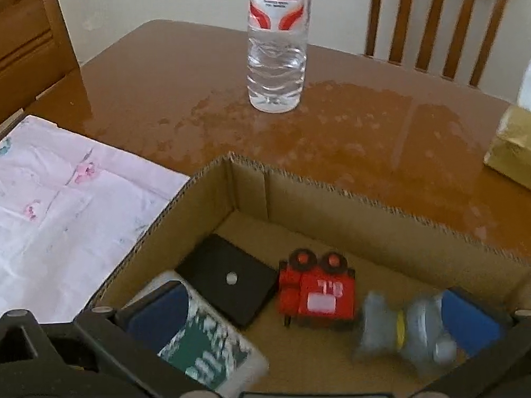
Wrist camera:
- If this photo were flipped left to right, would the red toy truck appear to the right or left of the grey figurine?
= right
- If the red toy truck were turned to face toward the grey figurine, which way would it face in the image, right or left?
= right
